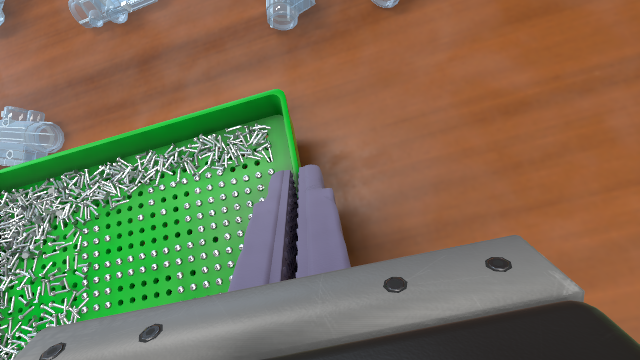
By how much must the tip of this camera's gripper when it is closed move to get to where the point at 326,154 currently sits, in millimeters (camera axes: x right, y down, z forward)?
(16, -23, 56)

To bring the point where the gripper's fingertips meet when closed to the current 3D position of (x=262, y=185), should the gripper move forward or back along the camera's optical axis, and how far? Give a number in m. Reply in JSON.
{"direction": "forward", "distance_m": 0.020}

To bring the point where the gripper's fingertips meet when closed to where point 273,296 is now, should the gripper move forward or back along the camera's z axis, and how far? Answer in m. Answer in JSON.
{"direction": "back", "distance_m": 0.114}

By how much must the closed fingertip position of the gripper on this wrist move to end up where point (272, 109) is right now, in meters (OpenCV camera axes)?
(-0.019, -0.049, 0.026)

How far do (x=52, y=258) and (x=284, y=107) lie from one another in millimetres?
187

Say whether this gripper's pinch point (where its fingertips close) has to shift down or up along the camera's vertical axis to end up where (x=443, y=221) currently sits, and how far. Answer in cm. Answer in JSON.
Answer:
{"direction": "down", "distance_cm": 2.2}

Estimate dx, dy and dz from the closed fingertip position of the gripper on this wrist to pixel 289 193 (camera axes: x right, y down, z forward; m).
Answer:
(-0.003, 0.002, -0.031)

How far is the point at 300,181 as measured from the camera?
0.527ft

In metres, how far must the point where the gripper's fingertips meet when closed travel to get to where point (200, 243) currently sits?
0.072

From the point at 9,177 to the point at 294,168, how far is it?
0.679 ft

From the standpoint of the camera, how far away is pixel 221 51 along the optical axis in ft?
0.929

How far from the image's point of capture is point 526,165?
21.2cm

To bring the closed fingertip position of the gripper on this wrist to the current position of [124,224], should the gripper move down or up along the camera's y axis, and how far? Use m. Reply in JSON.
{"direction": "down", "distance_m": 0.025}

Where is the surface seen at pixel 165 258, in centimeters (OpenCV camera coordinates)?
(-9.6, 4.9, 20.7)

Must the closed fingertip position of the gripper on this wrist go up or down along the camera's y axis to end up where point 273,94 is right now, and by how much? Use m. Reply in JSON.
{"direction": "up", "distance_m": 0.055}

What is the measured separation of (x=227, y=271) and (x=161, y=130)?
0.322ft

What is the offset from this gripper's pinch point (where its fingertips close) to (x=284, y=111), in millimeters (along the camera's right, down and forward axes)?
(-9, -44, 9)

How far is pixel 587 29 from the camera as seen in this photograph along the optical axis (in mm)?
226

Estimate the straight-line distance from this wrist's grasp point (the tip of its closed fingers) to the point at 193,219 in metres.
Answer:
0.075

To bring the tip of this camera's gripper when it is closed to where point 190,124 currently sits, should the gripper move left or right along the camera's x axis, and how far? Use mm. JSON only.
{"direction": "left", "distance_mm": 70}
